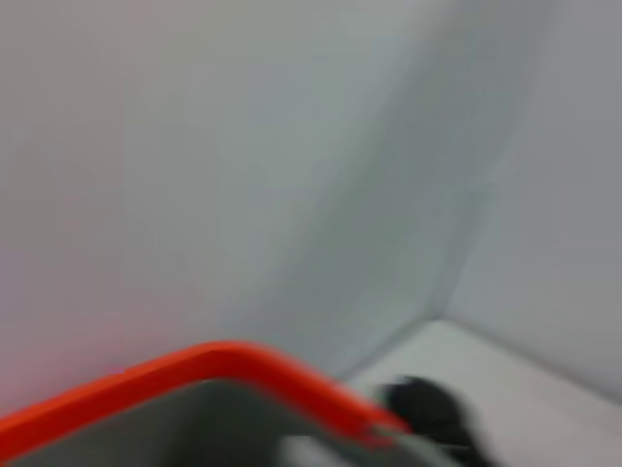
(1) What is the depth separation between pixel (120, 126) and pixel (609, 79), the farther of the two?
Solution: 40.4 cm
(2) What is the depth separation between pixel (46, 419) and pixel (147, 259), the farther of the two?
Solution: 5.4 cm
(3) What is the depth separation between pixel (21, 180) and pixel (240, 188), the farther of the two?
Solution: 12.7 cm
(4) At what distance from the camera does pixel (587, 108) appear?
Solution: 73.2 cm
